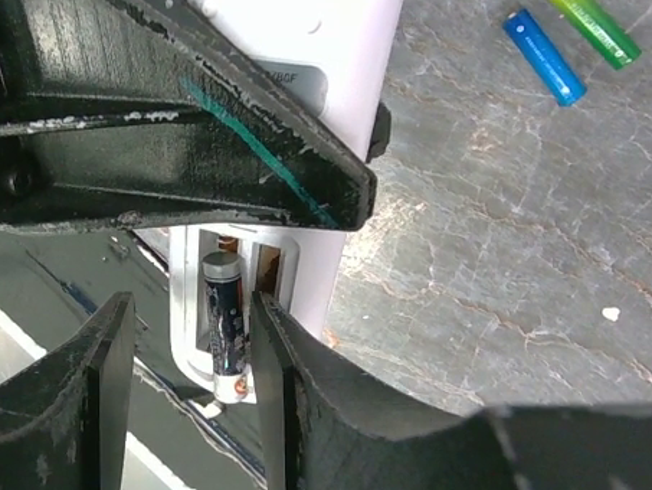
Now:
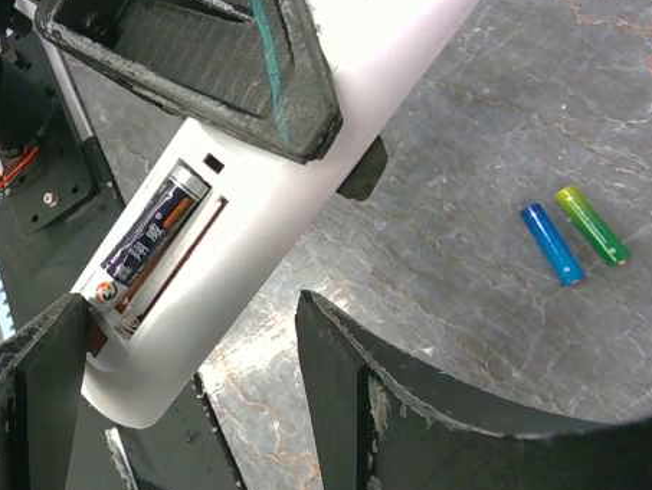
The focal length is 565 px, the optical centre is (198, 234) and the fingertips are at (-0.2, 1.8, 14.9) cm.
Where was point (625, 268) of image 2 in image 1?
[632, 65]
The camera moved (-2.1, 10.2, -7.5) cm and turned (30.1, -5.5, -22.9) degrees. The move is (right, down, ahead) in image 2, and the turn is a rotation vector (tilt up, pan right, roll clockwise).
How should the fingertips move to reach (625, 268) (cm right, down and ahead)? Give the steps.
In image 1: (632, 65)
Lens distortion: small
With the camera's turn undone = (632, 65) rotated by (-30.1, 5.5, 22.9) degrees = (733, 587)
Shift in y = 587 - 268 = 319 px
Pixels from centre = 587 - 234 = 353 px
Depth = (focal length · move down - pixels from centre · move ahead) / shift = (565 · 10.2 - 353 · (-7.5)) / 319 = (5763 - (-2647.5)) / 319 = 8410.5 / 319 = 26.4 cm
Right of the camera ≈ 20.2 cm
Down from the camera ≈ 1.6 cm
From the fingertips = (right, down, depth) - fingertips = (20.2, 1.6, 26.4) - (-0.2, 1.8, 14.9) = (20.4, -0.2, 11.5) cm
Between the fingers? no
